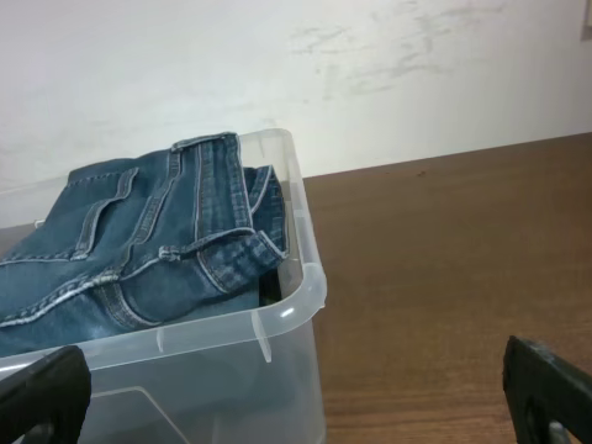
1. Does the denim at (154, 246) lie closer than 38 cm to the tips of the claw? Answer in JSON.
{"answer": true}
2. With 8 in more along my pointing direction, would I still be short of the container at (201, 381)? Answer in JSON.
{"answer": false}
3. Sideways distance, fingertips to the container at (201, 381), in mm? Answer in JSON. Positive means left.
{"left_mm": 43}
